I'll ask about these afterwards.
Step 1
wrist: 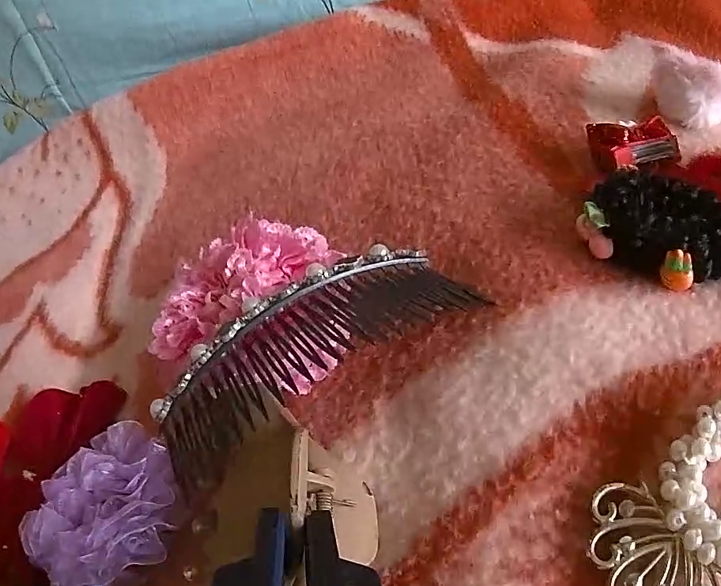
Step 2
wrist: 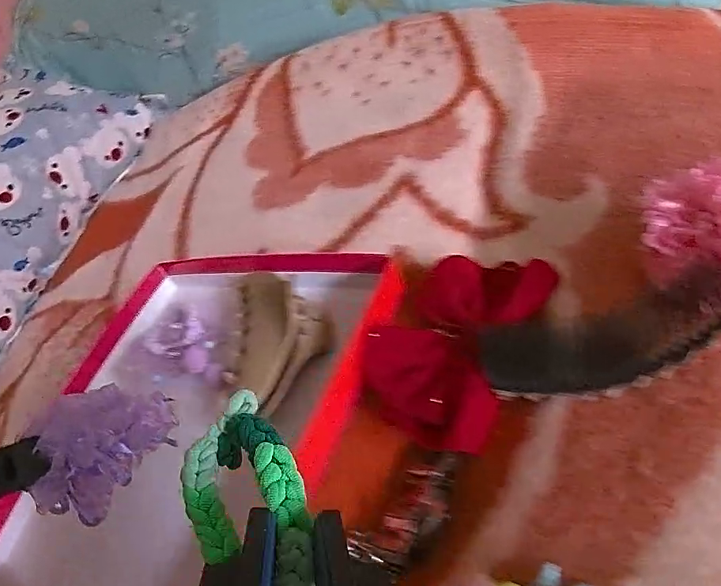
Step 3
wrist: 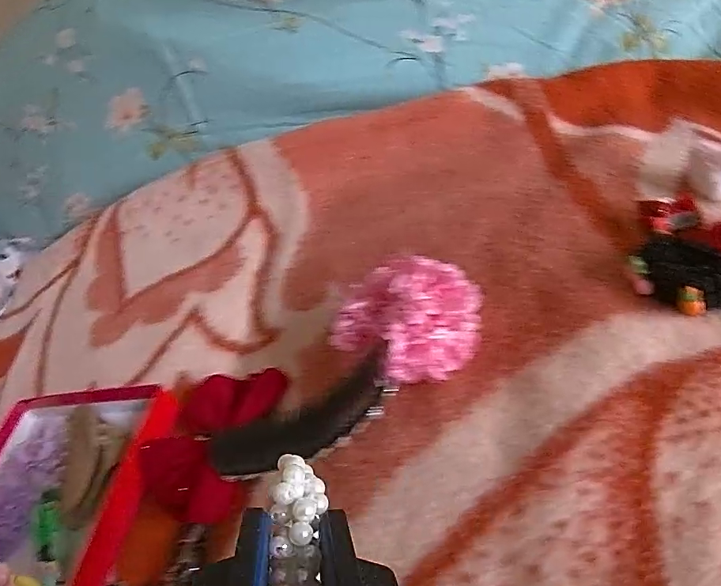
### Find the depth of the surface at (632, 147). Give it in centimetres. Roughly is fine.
Roughly 36 centimeters from the viewpoint.

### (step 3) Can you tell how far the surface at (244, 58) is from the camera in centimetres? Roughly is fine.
It's about 50 centimeters away.

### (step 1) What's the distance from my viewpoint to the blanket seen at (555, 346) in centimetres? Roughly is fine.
16 centimeters from the camera.

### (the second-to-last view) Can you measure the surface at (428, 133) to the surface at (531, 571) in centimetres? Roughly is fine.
~34 centimeters

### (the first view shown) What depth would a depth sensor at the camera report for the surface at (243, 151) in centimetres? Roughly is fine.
It's 34 centimeters away.

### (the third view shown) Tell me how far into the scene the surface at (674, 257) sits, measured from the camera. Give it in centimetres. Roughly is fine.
The surface at (674, 257) sits about 24 centimeters away.

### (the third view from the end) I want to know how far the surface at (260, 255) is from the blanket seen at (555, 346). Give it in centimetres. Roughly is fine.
Roughly 12 centimeters.

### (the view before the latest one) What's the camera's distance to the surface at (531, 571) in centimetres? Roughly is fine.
Approximately 15 centimeters.

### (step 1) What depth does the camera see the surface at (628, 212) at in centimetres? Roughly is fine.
It's about 16 centimeters away.

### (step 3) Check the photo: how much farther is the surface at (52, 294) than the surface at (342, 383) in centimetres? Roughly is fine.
About 30 centimeters.

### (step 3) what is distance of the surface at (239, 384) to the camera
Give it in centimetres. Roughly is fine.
35 centimeters.

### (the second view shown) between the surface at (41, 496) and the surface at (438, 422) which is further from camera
It's the surface at (438, 422).

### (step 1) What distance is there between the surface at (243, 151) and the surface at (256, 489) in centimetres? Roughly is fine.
Somewhere around 27 centimeters.

